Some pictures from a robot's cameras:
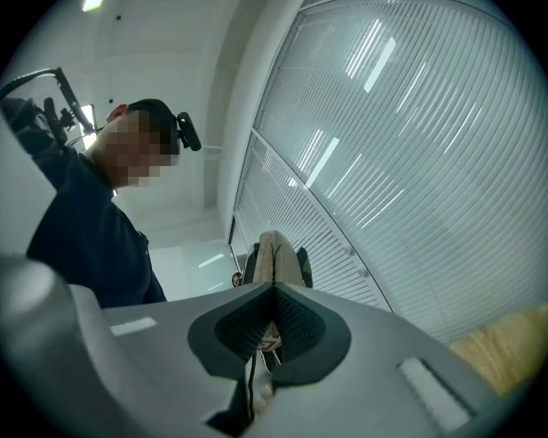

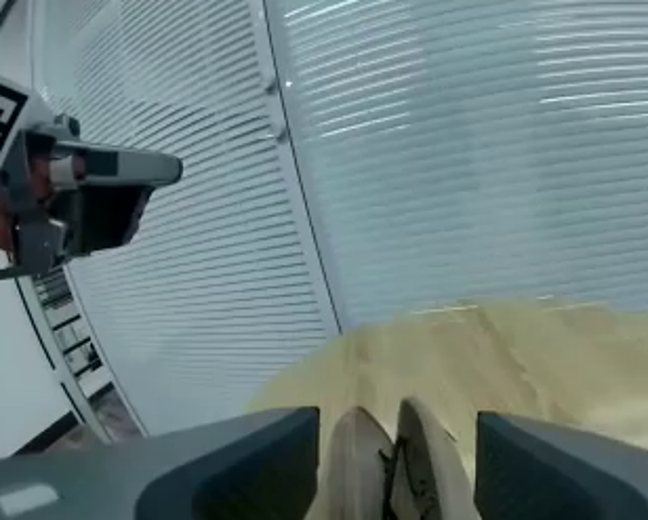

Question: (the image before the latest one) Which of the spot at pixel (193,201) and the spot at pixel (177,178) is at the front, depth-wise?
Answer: the spot at pixel (177,178)

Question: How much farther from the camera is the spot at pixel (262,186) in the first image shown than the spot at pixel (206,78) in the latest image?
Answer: 41 cm

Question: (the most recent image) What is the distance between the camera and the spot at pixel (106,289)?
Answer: about 109 cm

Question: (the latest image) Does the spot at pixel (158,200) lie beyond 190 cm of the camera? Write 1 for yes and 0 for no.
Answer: 0

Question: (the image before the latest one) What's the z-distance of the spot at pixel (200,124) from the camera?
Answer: about 158 cm

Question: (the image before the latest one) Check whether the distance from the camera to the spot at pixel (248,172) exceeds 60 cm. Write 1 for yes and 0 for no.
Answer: 1

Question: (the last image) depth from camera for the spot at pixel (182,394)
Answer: about 107 cm

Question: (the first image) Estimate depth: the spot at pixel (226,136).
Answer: about 179 cm

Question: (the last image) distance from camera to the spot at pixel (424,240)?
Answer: about 57 cm

